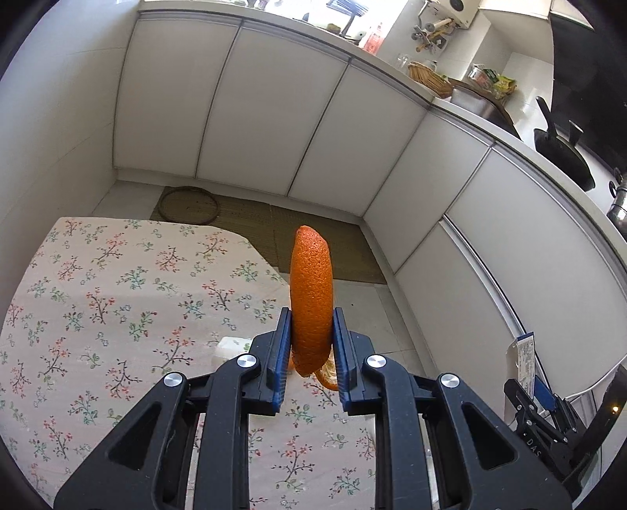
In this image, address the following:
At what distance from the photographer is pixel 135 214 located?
2.362 feet

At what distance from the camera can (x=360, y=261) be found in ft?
3.488

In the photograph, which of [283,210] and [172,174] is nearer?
[172,174]

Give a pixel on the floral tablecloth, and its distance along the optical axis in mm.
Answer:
(118,314), 255 mm

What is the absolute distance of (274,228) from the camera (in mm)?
978

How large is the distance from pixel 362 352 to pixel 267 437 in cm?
26.4

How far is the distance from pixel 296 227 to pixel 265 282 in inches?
25.31

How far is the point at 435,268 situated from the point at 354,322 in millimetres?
338

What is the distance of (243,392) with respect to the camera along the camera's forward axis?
6.4 cm

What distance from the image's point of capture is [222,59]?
0.557 metres

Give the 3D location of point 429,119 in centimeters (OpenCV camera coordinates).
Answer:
(48.6, -57.6, 81.2)

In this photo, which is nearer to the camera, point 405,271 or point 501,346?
point 501,346

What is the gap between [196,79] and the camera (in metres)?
0.582

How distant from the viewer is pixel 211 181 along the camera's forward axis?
900mm

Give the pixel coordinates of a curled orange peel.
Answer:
(312,298)

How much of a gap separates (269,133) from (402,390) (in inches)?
35.91

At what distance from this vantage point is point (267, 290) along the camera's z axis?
0.416 meters

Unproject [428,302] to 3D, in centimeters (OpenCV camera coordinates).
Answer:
(39.7, 15.7, 75.7)

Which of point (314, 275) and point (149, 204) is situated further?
point (149, 204)

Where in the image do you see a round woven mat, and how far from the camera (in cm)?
[188, 204], 86.4 cm
